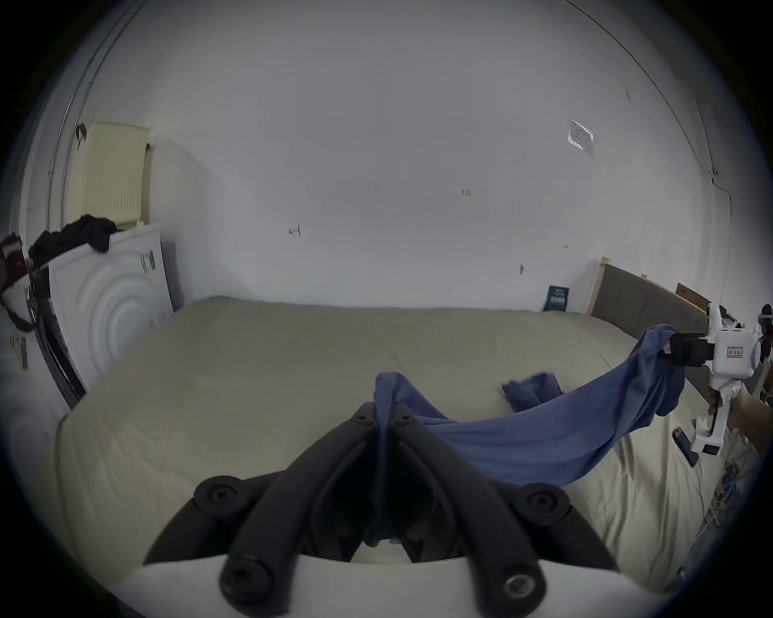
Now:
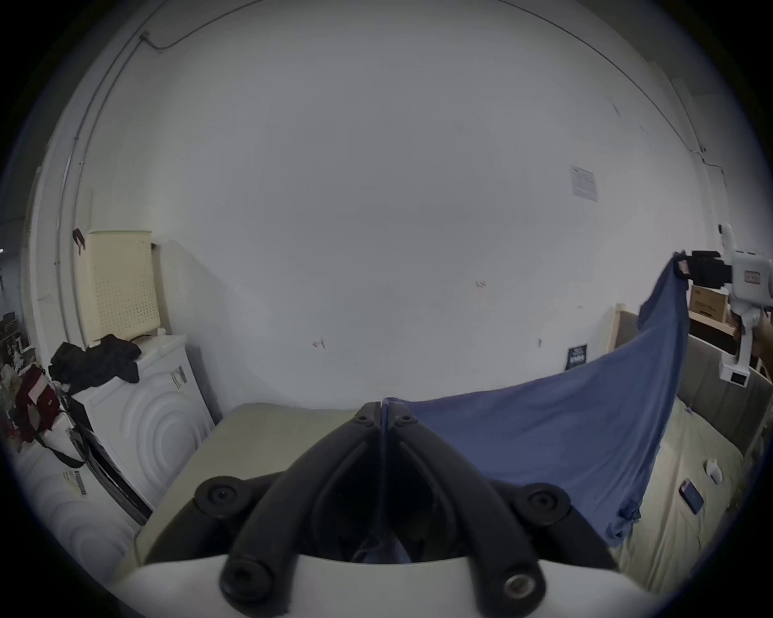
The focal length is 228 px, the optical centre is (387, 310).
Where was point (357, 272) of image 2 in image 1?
[343, 162]
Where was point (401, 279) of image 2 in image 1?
[386, 172]
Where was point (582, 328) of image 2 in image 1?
[565, 270]
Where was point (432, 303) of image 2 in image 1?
[414, 201]
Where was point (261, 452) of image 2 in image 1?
[214, 331]
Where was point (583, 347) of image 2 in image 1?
[565, 289]
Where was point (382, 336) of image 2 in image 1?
[359, 228]
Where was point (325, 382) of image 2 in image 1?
[295, 274]
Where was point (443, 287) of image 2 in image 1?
[427, 187]
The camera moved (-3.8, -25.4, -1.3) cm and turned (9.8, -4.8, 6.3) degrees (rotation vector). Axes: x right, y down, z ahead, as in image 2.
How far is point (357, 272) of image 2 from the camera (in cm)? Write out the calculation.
In image 1: (343, 162)
Lens distortion: too large to triangulate
Depth ≈ 80.8 cm
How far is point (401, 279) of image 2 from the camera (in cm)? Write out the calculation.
In image 1: (386, 172)
Lens distortion: too large to triangulate
Depth ≈ 82.0 cm
